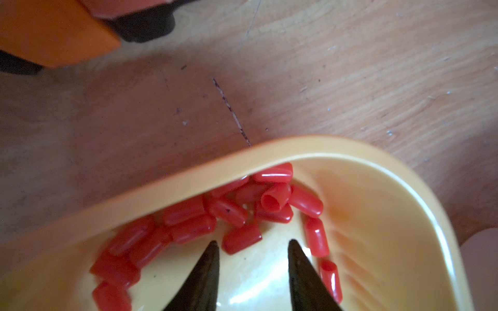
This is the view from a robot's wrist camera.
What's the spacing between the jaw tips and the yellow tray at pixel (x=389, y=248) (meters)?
0.064 meters.
